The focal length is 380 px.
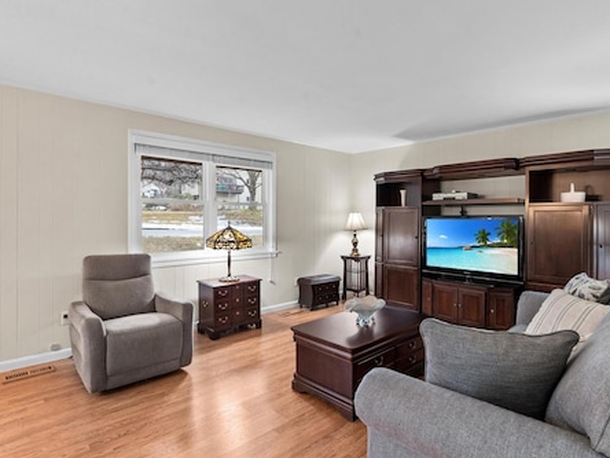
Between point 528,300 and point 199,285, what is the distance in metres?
3.13

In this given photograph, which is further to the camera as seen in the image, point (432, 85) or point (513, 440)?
point (432, 85)

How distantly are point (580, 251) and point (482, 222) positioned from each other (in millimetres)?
983

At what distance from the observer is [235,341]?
3902 mm

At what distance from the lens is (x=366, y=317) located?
292 centimetres

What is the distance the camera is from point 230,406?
2586mm

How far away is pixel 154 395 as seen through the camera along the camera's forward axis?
2.72 metres

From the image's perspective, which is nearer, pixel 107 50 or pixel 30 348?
pixel 107 50

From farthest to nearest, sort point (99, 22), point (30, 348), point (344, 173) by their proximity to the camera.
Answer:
point (344, 173) → point (30, 348) → point (99, 22)

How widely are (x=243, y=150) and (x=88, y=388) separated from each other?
118 inches

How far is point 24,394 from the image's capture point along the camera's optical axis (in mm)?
2730

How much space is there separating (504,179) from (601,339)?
3796 mm

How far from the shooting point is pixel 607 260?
3.57 m

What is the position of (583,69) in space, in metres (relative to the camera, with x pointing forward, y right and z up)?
(2.80, 2.08, 1.19)

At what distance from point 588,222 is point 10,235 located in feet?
17.1

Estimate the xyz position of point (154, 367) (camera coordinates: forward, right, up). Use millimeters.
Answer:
(2924, -1169, -1073)

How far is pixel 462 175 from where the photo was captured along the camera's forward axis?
466 centimetres

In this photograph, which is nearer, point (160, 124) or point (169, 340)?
point (169, 340)

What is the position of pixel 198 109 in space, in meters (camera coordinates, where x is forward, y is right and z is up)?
(3.78, -1.08, 1.22)

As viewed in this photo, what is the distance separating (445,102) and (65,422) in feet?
12.9

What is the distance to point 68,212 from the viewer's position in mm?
3400

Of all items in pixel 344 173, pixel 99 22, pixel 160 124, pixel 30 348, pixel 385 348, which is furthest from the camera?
pixel 344 173

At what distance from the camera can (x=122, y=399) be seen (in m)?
2.66
